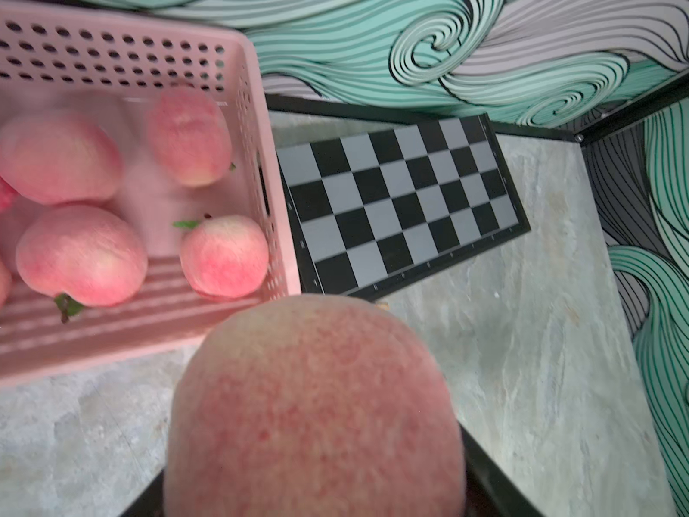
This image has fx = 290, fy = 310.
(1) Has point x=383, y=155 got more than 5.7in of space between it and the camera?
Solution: yes
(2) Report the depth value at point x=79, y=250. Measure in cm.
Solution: About 19.3cm from the camera.
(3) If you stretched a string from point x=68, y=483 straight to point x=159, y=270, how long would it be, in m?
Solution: Approximately 0.177m.
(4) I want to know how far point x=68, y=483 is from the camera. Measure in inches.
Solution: Somewhere near 8.7in.
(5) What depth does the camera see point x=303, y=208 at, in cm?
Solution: Depth: 30.5cm.
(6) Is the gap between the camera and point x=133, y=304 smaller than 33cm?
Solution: yes
